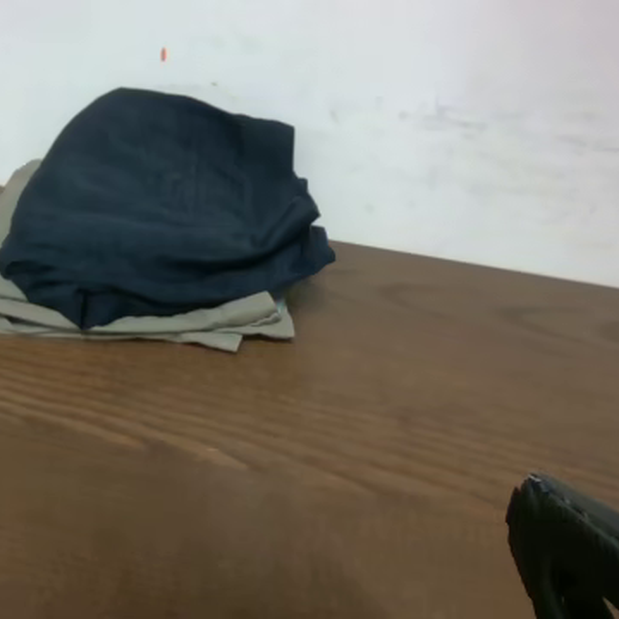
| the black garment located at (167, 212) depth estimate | 44.1 cm |
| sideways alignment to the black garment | left by 6.5 cm |
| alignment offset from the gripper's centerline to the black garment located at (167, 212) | left by 6.5 cm and down by 5.2 cm |
